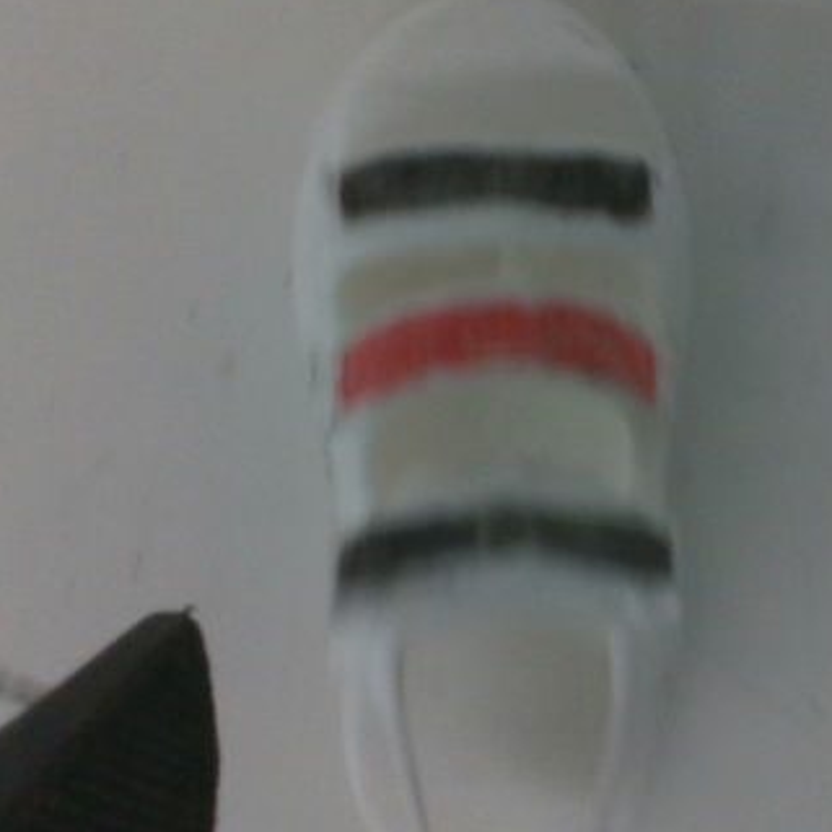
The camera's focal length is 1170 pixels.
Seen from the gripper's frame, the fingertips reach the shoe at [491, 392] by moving 0.010 m left, 0.016 m up and 0.038 m forward.
